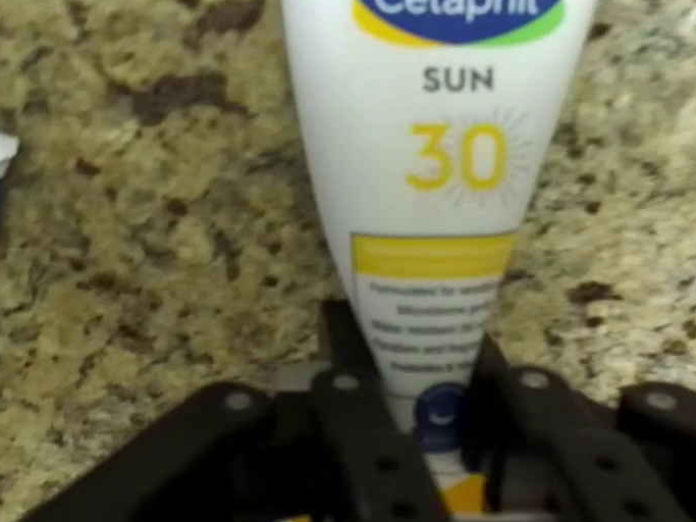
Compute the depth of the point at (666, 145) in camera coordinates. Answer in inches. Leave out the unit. 8.1
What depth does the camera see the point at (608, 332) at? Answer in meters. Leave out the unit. 0.237
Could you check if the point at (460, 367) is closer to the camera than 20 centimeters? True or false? True
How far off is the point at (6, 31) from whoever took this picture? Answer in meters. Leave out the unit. 0.188
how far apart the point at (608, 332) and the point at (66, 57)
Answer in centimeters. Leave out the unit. 17.7
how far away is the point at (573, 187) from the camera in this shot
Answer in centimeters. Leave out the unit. 21.2
